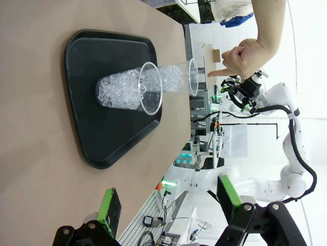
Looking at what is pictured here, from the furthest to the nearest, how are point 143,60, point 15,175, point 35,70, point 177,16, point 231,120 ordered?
point 231,120
point 177,16
point 143,60
point 35,70
point 15,175

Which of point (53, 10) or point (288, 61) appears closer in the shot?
point (53, 10)

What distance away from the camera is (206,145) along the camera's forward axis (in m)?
3.152

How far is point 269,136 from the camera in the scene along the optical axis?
349.7cm

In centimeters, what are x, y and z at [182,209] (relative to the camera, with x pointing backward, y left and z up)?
(-270.2, -26.3, -130.3)

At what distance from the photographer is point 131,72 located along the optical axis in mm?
300

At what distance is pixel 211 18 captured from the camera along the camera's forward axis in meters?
1.947

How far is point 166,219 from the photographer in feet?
3.287

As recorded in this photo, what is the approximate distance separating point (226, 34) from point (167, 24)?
357.6cm

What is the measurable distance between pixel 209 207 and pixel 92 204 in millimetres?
2703

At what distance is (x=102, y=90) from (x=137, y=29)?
0.808 feet

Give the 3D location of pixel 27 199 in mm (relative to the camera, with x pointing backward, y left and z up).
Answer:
(-198, 199, -104)

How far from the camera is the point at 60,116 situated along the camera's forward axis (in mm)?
263

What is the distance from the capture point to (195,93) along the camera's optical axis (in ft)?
1.470

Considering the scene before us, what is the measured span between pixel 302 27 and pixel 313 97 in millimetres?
1551

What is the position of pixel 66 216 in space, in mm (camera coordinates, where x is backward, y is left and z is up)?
(-265, 173, -157)

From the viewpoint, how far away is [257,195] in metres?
0.683

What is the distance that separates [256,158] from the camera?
3740mm

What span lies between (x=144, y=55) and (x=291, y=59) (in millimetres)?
3971

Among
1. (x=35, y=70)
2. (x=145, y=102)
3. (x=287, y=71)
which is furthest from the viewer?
(x=287, y=71)

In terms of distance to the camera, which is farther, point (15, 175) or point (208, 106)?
point (208, 106)

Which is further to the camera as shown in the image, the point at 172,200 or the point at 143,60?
the point at 172,200

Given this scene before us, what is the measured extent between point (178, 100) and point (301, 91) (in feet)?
12.785
